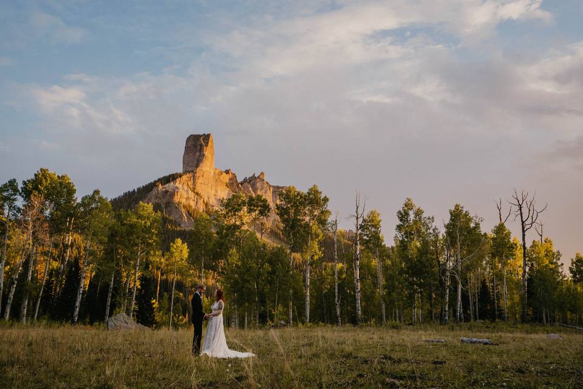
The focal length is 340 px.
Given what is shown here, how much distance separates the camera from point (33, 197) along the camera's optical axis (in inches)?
1212

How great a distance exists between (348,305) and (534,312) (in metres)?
30.5

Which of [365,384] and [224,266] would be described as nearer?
[365,384]

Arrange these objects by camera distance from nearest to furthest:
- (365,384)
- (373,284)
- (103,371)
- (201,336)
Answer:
1. (365,384)
2. (103,371)
3. (201,336)
4. (373,284)

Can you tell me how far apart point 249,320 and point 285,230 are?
19688mm

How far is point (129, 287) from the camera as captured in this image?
4331 centimetres

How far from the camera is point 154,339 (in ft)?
44.9

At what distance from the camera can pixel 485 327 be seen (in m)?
28.2

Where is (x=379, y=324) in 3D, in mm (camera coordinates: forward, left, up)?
(34656, -8824, -13037)

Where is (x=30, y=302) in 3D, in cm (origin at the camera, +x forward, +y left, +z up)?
(4169, 3162, -1311)

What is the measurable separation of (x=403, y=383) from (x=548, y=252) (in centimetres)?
6274

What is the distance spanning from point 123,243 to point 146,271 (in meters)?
4.49

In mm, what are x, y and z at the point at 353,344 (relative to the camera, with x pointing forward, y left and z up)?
(12922, -2334, -5635)

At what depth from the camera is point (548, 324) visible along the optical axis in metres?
31.7

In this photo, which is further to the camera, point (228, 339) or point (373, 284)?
point (373, 284)

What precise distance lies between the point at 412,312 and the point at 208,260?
83.6 ft

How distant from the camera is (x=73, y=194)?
118 feet

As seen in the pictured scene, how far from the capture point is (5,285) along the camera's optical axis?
132 feet

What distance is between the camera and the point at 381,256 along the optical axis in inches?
2021

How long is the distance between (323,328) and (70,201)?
2828 cm

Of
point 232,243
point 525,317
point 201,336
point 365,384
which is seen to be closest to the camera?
point 365,384

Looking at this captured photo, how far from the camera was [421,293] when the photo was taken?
3703 cm

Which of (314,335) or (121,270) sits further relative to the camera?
(121,270)
